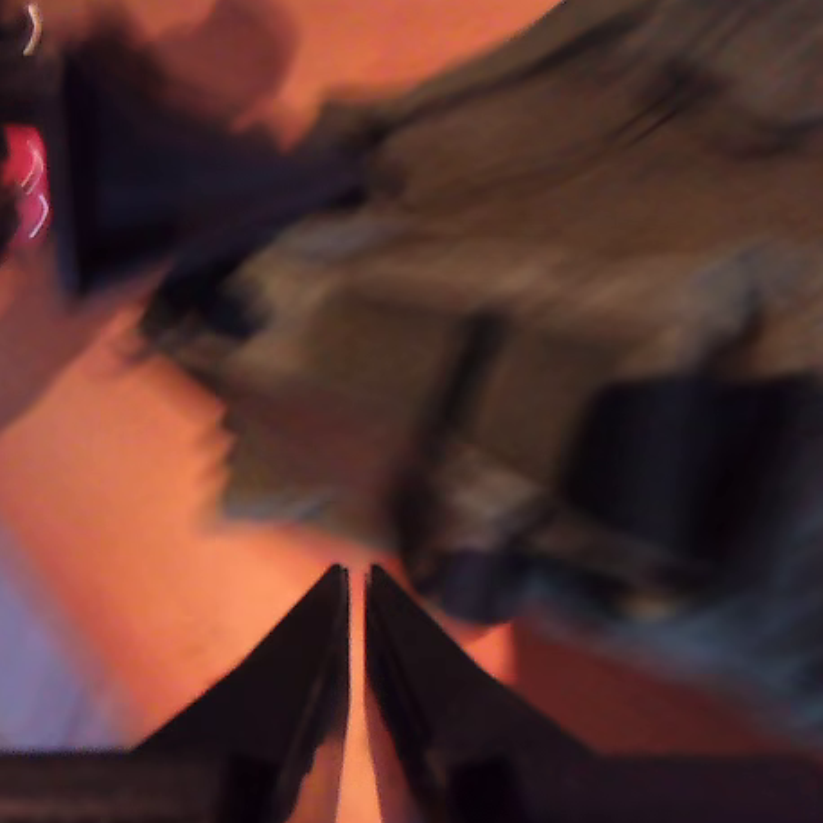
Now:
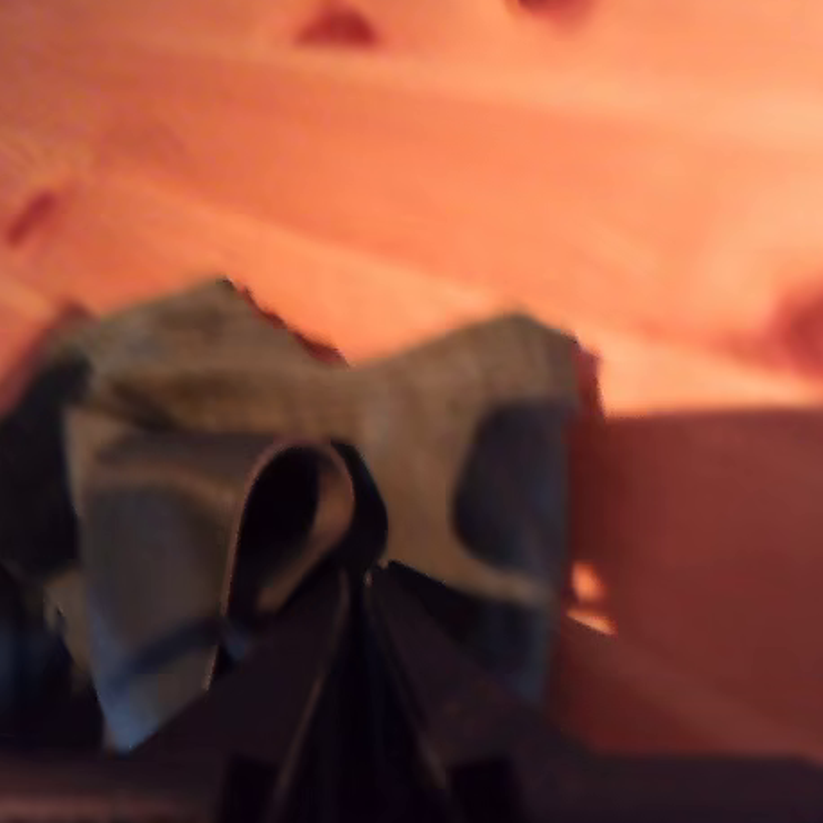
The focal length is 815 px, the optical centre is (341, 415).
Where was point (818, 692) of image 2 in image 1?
out of view
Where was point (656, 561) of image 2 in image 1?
out of view
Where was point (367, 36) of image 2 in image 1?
out of view
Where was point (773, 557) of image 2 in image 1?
out of view
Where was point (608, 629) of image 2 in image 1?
out of view
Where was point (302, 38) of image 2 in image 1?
out of view
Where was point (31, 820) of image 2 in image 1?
on the gripper
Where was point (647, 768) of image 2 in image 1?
on the gripper
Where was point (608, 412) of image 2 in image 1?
out of view
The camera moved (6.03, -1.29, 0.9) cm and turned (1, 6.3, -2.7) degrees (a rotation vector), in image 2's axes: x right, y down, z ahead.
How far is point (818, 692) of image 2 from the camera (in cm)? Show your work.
Same point in image 1: out of view, so can't triangulate
Depth ≈ 11.4 cm
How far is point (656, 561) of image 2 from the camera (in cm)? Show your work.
Same point in image 1: out of view, so can't triangulate
Depth ≈ 13.2 cm
